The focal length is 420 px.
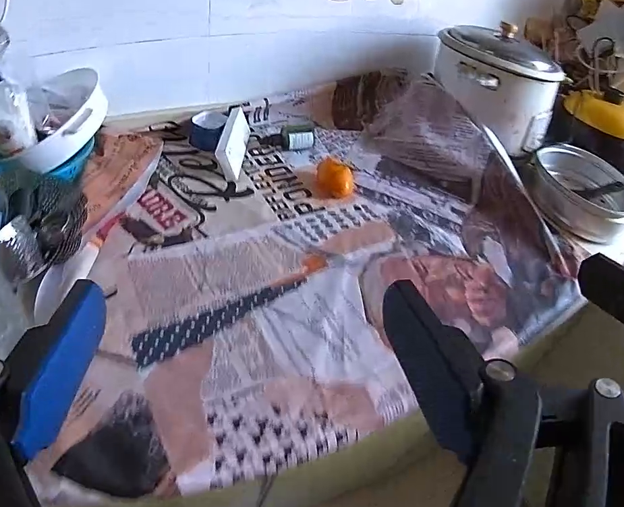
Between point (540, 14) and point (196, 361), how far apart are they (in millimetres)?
1130

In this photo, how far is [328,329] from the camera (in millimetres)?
408

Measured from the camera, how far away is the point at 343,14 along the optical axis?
2.105ft

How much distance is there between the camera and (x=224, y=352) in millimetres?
371

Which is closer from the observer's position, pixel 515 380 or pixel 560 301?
pixel 515 380

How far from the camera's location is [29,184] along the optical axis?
0.402m

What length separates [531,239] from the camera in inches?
21.38

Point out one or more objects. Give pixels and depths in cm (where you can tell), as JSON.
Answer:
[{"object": "orange fruit", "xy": [334, 177], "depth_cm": 55.6}, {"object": "small dark bottle", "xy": [297, 138], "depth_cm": 61.6}, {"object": "metal bowl", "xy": [587, 194]}, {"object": "white box", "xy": [235, 147], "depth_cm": 57.3}, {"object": "white pot", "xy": [500, 79], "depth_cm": 56.1}]

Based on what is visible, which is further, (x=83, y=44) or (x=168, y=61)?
(x=168, y=61)

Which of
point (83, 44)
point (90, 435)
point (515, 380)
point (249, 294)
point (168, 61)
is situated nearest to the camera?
point (515, 380)

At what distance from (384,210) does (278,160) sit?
17.8 cm

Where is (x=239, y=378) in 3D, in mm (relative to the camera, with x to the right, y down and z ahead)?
(-61, 113, 355)

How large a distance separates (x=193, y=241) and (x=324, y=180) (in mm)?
201

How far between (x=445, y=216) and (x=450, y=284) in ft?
0.432

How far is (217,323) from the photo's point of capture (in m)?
0.392

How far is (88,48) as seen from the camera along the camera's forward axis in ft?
1.599

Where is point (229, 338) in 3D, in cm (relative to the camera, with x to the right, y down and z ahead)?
(-7.6, 8.2, 38.3)

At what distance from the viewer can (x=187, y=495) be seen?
0.282 metres
